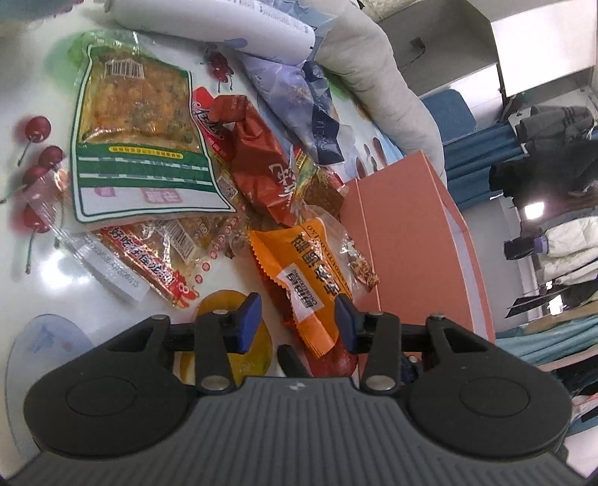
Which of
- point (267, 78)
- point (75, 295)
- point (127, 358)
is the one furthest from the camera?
point (267, 78)

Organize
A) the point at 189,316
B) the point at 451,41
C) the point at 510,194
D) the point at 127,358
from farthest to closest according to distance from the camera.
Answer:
the point at 451,41, the point at 510,194, the point at 189,316, the point at 127,358

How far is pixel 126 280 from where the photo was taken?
12.0 cm

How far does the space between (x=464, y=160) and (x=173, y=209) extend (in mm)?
2504

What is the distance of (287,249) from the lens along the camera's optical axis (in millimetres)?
186

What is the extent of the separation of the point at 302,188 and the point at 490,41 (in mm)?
1858

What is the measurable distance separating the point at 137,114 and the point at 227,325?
0.136 m

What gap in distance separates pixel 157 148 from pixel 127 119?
2.8 centimetres

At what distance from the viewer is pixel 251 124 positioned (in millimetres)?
193

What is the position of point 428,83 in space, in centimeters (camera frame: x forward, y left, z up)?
(155.9, -88.6, 102.8)

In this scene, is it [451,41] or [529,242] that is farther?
[451,41]

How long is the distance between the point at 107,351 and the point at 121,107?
5.54 inches

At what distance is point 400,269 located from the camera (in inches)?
10.27

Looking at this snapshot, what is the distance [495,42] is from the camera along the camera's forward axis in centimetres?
105.9

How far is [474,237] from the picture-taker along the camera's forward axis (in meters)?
2.049

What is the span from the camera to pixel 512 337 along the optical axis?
3.421 ft

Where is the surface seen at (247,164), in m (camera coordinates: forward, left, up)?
(0.198, 0.037, 0.051)

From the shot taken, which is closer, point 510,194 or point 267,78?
point 267,78

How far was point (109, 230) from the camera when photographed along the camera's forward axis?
0.115 metres

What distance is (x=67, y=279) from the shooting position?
0.098 m

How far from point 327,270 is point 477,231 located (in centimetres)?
238.0

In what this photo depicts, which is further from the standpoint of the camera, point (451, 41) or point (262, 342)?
point (451, 41)

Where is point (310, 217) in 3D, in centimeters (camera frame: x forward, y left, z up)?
(20.6, -0.8, 1.3)
